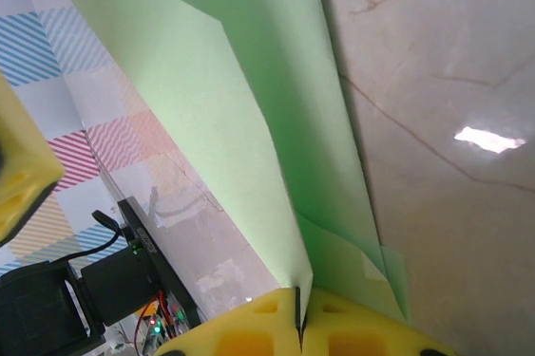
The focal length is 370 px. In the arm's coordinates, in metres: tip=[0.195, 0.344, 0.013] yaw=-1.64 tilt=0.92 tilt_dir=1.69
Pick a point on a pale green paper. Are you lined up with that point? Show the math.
Pale green paper: at (193, 91)
Spot straight below the gripper: (321, 295)
Offset right in the image ≈ -0.035 m
Offset up in the image ≈ 0.047 m
Image right, in the arm's axes = (cos(yaw), sin(yaw)) = (cos(-1.64), sin(-1.64)) = (-0.069, -0.998)
Image up, in the arm's axes = (-sin(yaw), cos(yaw)) = (0.998, -0.069)
Move = offset right · image right + offset up · image up = -0.035 · (-0.069, -0.998) + 0.047 · (0.998, -0.069) = (0.049, 0.032) m
New position = tip + move = (0.195, 0.344) + (0.049, 0.032) = (0.244, 0.376) m
Length of the move = √(0.049² + 0.032²) = 0.059 m
Lined up (within 0.02 m)? 0.059 ≥ 0.02, so no
